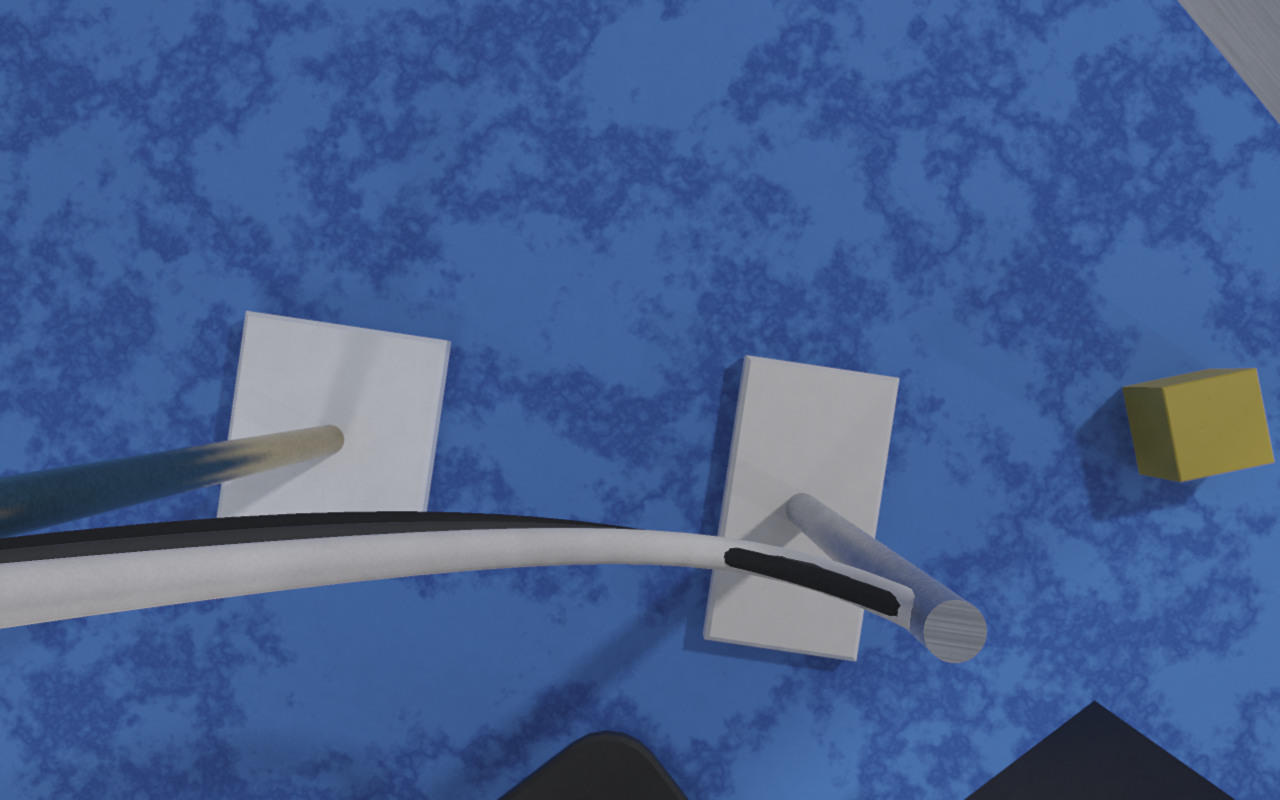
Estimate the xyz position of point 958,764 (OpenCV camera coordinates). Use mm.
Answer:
(144, 165, 524)

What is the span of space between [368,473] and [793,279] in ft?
0.678

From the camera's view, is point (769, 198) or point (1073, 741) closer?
point (1073, 741)

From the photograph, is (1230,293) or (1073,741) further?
(1230,293)

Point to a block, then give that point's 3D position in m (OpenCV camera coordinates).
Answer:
[1198,424], at (0.232, 0.010, 0.481)

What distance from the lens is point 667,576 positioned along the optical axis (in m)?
0.522

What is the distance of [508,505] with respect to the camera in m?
0.521

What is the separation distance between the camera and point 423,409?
0.505 meters

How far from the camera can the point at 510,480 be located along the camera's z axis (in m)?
0.521

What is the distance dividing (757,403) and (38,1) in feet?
1.201

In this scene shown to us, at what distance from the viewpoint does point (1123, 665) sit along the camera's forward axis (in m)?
0.524

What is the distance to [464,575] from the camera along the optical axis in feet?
1.712

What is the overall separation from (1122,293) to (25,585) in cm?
47.0

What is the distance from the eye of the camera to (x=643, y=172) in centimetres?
51.8

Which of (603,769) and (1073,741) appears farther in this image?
(603,769)

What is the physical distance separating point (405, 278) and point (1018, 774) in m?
0.322

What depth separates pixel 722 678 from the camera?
0.523m

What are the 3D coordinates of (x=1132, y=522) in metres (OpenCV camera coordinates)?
(0.222, 0.055, 0.522)
